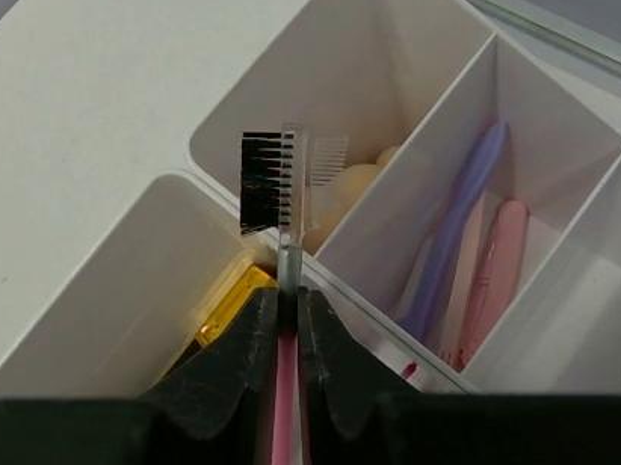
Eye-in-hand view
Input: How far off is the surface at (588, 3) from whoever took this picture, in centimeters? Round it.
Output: 33cm.
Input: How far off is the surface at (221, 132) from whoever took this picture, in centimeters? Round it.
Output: 18cm.
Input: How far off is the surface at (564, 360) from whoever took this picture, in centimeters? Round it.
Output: 25cm.
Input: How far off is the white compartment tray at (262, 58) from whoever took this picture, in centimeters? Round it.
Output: 18cm.
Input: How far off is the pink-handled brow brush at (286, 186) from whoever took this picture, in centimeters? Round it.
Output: 13cm.
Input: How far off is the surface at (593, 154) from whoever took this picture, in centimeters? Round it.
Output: 21cm.
